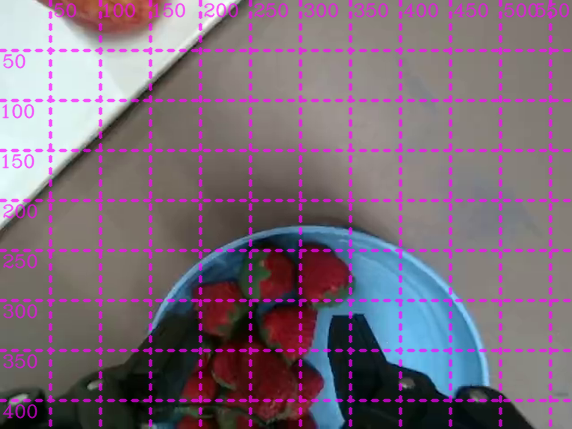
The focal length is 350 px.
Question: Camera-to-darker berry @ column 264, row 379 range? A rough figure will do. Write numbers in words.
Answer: Eighteen centimetres.

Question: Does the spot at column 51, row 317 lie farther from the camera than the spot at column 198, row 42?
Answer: Yes.

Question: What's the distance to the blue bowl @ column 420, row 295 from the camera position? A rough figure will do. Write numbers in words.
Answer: Twenty centimetres.

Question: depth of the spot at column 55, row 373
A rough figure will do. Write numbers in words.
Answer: Twenty-four centimetres.

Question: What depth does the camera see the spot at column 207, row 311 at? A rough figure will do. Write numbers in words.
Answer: Nineteen centimetres.

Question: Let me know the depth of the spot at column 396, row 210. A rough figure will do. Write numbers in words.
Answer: Twenty centimetres.

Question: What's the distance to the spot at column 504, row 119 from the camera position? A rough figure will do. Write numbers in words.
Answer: Nineteen centimetres.

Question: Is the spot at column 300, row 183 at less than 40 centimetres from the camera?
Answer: Yes.

